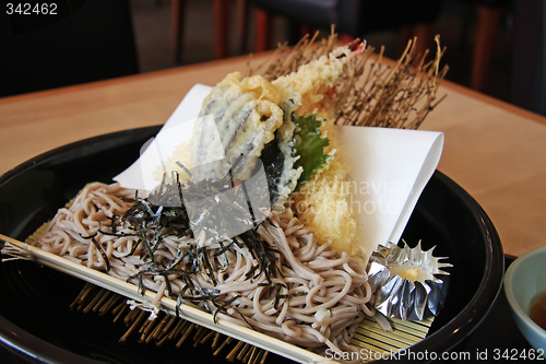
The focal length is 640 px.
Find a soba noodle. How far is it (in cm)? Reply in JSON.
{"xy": [247, 294], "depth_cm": 32.8}
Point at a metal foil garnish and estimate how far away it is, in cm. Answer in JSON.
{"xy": [407, 281], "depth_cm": 33.0}
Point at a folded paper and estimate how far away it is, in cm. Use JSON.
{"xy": [366, 156], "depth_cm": 41.1}
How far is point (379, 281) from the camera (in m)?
0.339
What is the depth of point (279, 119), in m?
0.362
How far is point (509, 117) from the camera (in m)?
0.548
